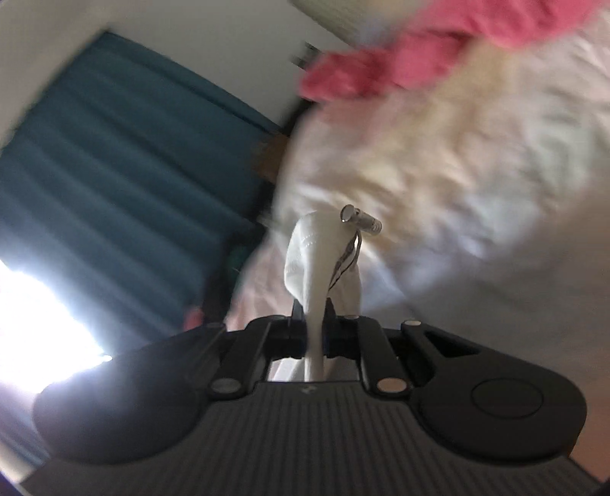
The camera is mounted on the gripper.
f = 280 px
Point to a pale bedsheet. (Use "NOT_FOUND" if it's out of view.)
<477, 172>
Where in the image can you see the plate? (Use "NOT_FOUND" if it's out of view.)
NOT_FOUND
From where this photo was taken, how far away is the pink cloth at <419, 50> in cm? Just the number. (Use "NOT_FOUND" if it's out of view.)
38.2
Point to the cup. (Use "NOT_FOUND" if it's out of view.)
NOT_FOUND
